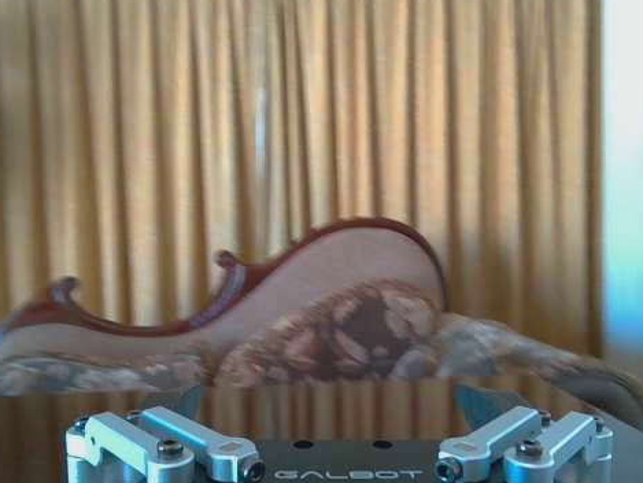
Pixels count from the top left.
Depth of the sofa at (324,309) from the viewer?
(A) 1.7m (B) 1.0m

A

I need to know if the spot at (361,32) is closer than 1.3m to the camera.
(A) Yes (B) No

B

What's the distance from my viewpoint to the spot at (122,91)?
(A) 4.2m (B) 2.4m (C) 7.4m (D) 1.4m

B

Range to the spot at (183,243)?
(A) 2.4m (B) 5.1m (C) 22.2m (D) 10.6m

A

